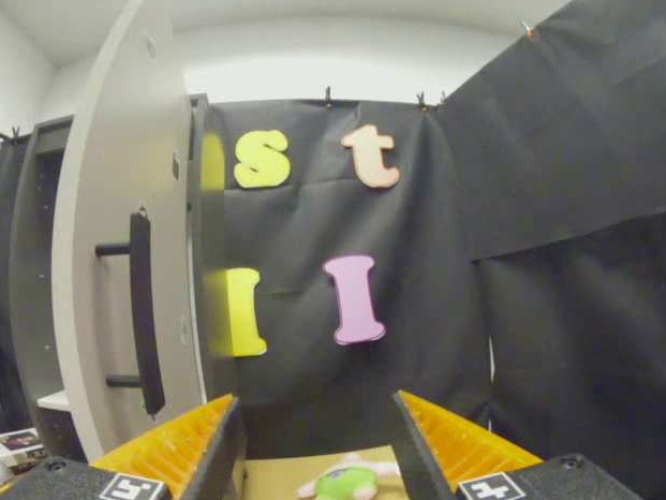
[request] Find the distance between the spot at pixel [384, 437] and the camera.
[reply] 34.0 in.
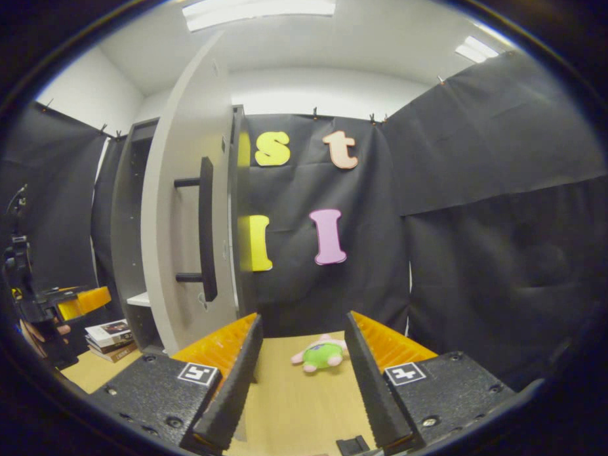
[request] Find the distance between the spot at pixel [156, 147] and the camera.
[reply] 5.1 in.
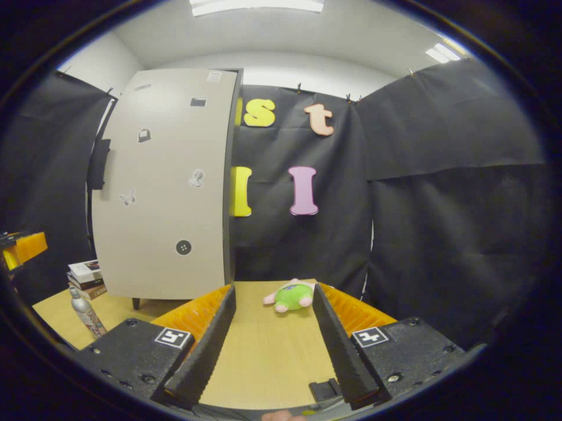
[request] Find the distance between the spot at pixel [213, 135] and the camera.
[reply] 15.8 in.
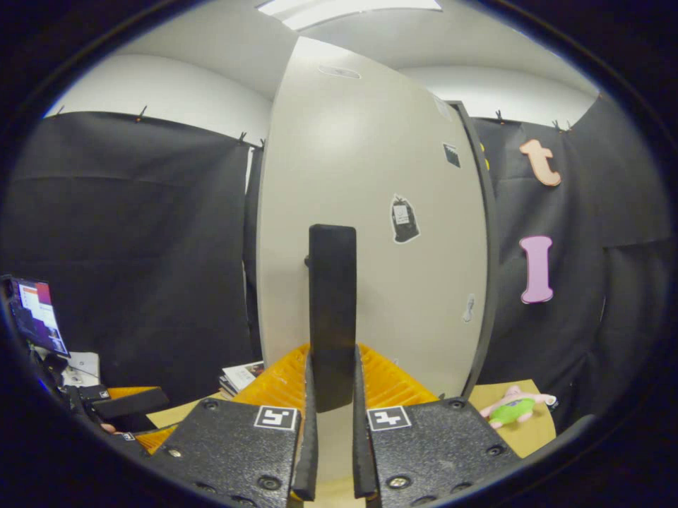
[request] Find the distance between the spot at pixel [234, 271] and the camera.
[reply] 22.9 in.
